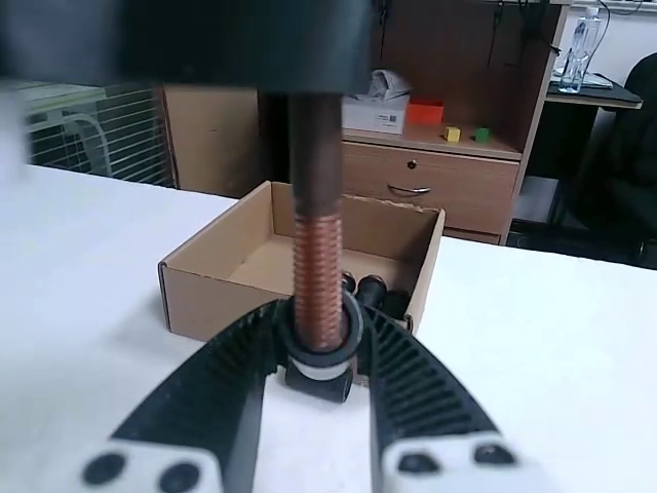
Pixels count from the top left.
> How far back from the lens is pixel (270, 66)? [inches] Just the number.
3.1
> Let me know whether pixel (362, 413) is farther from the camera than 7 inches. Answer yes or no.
yes
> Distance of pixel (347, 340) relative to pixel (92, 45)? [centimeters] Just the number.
8.3
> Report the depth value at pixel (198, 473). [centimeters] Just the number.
7.8
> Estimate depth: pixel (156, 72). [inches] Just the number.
3.1
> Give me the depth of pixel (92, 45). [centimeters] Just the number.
7.8
